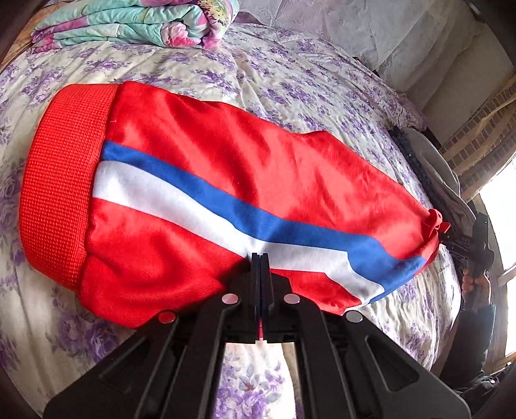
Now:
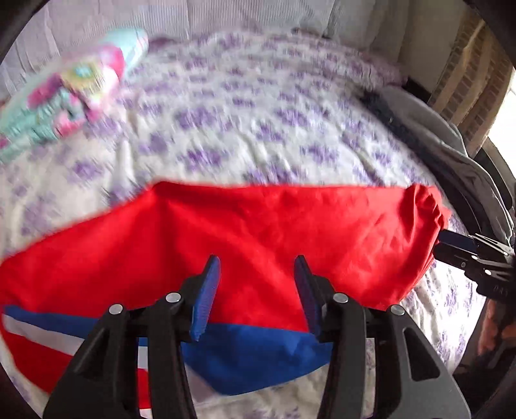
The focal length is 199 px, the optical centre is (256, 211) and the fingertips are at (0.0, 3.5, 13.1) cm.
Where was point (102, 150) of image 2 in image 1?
[228, 74]
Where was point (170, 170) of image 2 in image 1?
[295, 119]
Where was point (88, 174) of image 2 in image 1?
[221, 83]
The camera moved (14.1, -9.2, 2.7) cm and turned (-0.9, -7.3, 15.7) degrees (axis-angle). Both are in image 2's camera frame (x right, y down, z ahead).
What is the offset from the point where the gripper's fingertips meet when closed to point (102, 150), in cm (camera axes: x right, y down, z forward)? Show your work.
Match in image 1: (228, 74)
Lens distortion: too large to triangulate
Depth ≈ 19.0 cm
Right of the camera ≈ -19.9 cm
Down from the camera ≈ -7.9 cm
From the fingertips = (right, down, depth) − fingertips = (-19.9, -7.9, 19.0) − (0.0, 3.5, 13.1) = (-19.9, -11.4, 5.9) cm
Between the fingers? no
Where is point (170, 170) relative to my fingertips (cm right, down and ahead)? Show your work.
Match in image 1: (295, 119)
Lens distortion: too large to triangulate
Depth ≈ 20.3 cm
Right of the camera ≈ -9.6 cm
Down from the camera ≈ -4.6 cm
From the fingertips = (right, down, depth) − fingertips = (-9.6, -4.6, 20.3) − (0.0, 3.5, 13.1) = (-9.6, -8.1, 7.2) cm
Between the fingers? no
